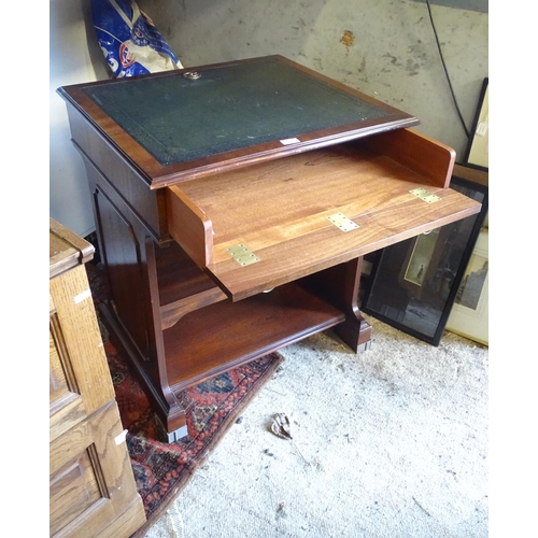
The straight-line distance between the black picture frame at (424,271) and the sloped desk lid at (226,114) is 0.78 metres.
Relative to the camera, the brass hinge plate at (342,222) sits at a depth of 1.51 metres.
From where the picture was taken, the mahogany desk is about 1.56 metres away.
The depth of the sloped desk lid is 1.64 metres.
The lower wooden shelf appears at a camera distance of 2.00 metres.
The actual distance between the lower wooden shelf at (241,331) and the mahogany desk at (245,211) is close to 0.52 metres.
